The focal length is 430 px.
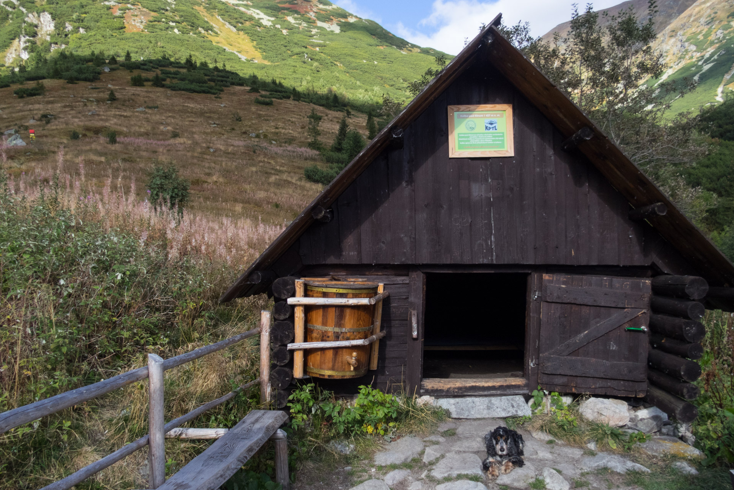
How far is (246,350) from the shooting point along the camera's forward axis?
578 cm

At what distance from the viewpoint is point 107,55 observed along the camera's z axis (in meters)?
58.1

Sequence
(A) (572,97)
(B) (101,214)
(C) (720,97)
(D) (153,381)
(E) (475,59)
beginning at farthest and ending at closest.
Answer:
(C) (720,97) → (A) (572,97) → (B) (101,214) → (E) (475,59) → (D) (153,381)

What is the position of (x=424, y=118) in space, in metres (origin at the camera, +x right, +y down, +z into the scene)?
(0.71, -1.56, 5.25)

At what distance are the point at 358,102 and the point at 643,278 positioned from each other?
5622cm

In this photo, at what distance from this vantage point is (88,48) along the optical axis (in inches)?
2532

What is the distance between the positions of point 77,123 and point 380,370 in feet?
97.1

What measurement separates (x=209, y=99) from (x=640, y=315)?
132ft

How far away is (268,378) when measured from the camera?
4.94 m

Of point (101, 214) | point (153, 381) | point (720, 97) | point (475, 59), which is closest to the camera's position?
point (153, 381)

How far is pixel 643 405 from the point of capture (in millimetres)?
5383

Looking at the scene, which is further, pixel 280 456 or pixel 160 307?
pixel 160 307

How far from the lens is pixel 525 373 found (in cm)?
557

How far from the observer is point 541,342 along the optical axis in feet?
17.6

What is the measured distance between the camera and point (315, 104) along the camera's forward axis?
4638 centimetres

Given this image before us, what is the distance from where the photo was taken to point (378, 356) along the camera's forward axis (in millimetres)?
5203

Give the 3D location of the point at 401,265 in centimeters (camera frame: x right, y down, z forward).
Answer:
(43, 25, 534)

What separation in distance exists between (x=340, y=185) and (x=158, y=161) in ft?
63.4

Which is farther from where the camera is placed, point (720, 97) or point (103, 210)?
point (720, 97)

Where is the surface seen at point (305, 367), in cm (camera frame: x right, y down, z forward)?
(-68, 137, 477)

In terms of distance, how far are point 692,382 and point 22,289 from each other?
7856 mm

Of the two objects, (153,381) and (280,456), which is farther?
(280,456)

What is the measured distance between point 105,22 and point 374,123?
70586 mm
